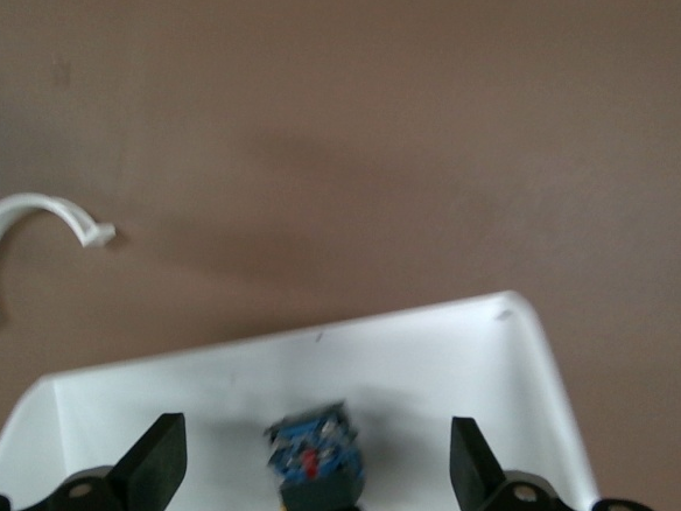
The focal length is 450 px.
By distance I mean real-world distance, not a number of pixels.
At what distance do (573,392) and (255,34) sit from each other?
17.86 inches

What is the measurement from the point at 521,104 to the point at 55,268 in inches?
19.80

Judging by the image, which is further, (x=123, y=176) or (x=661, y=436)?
(x=123, y=176)

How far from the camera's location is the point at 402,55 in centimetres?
42.6

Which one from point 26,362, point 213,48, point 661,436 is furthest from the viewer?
point 26,362

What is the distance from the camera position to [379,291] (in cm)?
42.4

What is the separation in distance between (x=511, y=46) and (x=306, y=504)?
16.06 inches

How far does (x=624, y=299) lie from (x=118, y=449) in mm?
414

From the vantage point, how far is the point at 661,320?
0.377 meters

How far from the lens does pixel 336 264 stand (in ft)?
1.419

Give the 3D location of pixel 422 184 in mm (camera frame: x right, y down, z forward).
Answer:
(77, -66, 419)

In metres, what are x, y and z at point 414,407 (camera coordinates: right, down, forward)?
(0.051, 0.104, 0.306)

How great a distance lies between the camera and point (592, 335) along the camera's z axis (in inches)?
15.23

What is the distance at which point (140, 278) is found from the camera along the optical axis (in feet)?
1.546

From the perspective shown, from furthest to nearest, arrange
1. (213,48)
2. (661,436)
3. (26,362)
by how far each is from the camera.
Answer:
(26,362) > (213,48) > (661,436)

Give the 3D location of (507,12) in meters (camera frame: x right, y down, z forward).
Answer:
(0.154, -0.223, 0.409)

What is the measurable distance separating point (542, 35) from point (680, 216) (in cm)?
20.0

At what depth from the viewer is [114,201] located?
1.570ft

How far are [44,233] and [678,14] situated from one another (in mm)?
650

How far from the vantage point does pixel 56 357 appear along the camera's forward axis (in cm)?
48.7

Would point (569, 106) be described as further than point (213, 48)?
No

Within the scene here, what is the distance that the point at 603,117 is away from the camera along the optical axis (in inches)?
15.39
